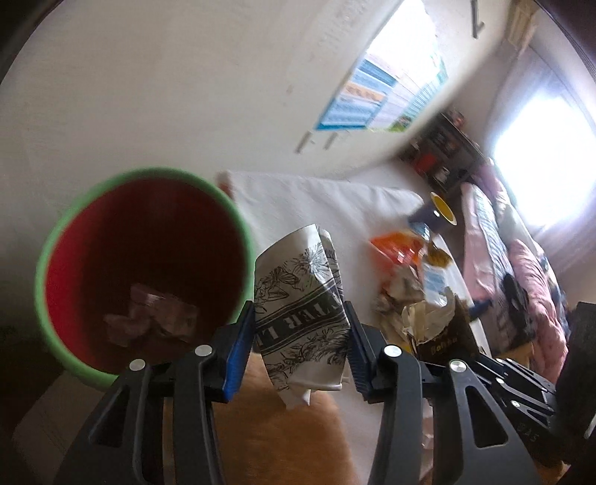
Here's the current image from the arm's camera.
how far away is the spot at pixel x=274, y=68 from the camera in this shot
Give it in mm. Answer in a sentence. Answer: Relative to the camera, the spot at pixel x=274, y=68 sits at a depth of 332 mm.
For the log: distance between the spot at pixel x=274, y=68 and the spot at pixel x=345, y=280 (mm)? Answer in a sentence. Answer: As the crow flies, the spot at pixel x=274, y=68 to the spot at pixel x=345, y=280 is 406 mm.
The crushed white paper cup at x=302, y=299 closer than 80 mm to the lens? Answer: nope
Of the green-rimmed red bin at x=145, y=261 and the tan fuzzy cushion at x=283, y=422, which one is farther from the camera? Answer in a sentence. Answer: Between the tan fuzzy cushion at x=283, y=422 and the green-rimmed red bin at x=145, y=261, the one lying at greater depth is the green-rimmed red bin.
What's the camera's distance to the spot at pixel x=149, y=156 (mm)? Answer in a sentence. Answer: The estimated depth of the spot at pixel x=149, y=156 from the camera is 309 mm.
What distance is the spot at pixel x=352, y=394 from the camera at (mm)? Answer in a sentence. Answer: The photo places the spot at pixel x=352, y=394 at a depth of 217 mm.
